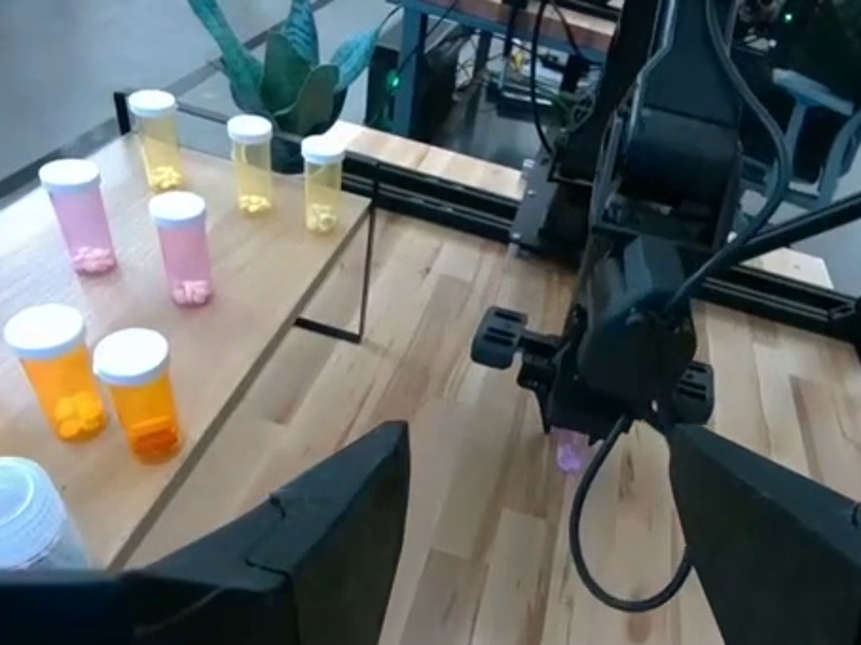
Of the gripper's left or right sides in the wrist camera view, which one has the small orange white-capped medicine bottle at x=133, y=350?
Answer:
left
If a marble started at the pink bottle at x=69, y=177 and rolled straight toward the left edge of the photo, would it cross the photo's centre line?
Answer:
no
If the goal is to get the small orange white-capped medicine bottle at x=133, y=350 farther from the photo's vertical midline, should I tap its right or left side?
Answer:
right
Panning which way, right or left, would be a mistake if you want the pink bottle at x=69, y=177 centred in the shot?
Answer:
right
